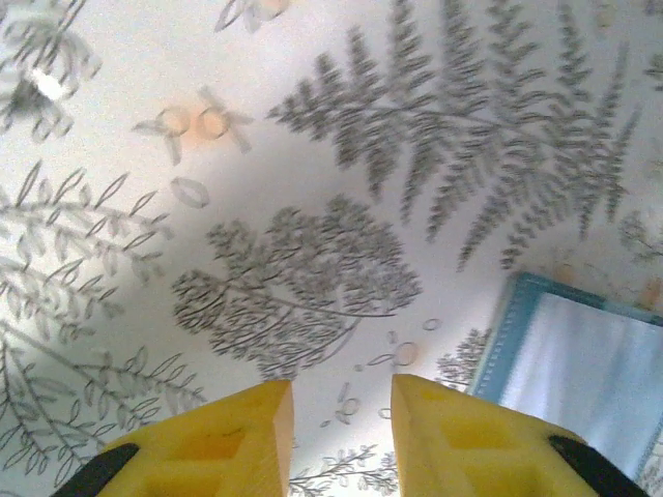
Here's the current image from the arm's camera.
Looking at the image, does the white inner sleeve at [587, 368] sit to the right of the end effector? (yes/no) Yes.
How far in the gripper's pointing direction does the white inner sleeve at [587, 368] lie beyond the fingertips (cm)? Roughly 6.3 cm ahead of the tips.
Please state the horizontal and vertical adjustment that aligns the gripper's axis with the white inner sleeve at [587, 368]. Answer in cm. Move 10.7 cm right and 4.9 cm down.
